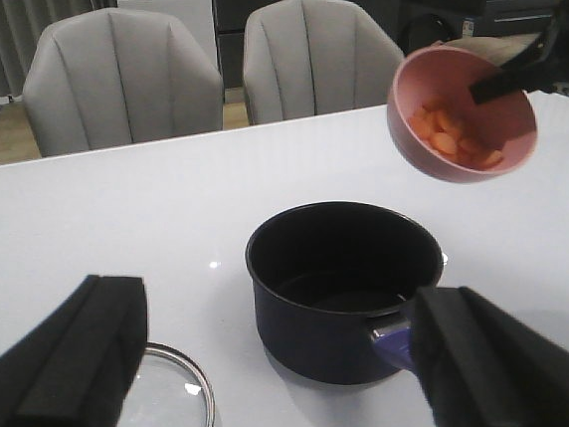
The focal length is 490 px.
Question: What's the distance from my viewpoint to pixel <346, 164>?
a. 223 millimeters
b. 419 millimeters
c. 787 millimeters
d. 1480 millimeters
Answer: c

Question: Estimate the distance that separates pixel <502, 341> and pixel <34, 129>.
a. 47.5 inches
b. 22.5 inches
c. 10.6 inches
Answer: a

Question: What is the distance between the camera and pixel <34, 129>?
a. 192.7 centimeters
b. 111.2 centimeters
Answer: b

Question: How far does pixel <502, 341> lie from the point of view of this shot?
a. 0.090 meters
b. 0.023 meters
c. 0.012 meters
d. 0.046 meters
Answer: a

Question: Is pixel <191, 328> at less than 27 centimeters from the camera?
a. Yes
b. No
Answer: b

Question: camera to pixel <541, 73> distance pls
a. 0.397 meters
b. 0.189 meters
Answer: a

